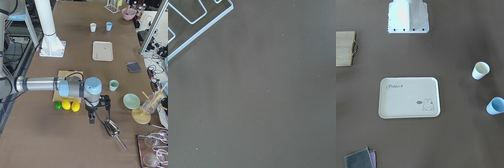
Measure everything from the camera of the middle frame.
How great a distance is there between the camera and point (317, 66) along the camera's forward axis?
373 mm

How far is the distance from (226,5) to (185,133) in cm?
30.3

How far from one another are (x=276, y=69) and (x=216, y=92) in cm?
14.6

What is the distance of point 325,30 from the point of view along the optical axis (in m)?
0.377

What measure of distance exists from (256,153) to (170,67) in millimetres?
271

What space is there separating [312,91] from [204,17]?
0.299 m

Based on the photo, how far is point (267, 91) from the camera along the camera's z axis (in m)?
0.368

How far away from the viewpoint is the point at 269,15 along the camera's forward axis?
1.241ft

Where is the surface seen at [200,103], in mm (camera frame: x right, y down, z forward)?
(-113, 42, 366)

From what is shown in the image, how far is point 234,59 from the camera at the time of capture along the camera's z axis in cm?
37.2

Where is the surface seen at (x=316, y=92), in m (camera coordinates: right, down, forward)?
(0.149, 0.020, 0.369)

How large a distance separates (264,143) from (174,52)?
0.941ft

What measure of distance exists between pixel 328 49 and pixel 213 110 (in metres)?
0.300

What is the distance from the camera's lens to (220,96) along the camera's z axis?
1.203 feet

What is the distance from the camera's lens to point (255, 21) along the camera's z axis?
37.7 centimetres

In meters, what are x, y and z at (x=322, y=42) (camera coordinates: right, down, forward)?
(0.164, -0.096, 0.376)

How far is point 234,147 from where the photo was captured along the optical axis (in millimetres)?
361

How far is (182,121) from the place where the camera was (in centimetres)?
36.3
